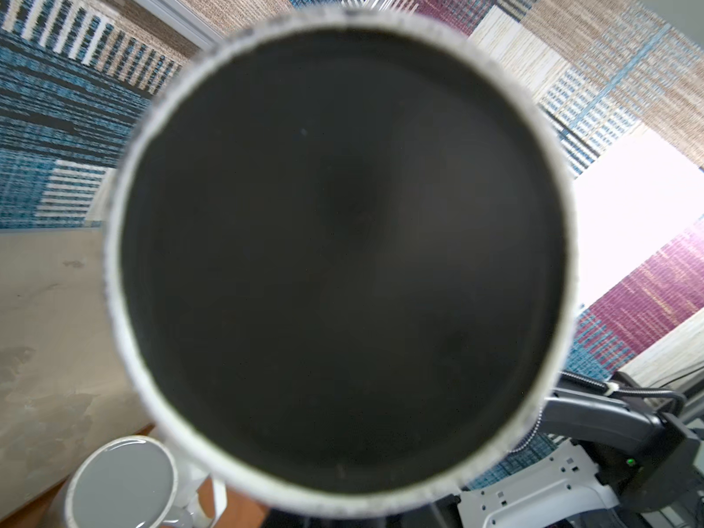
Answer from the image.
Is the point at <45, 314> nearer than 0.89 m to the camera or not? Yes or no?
Yes.
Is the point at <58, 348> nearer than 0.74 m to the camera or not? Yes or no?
Yes.
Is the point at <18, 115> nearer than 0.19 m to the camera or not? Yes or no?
No.
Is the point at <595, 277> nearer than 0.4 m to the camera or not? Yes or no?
No.
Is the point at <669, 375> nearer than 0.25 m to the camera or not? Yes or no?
No.
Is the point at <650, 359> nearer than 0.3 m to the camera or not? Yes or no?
No.
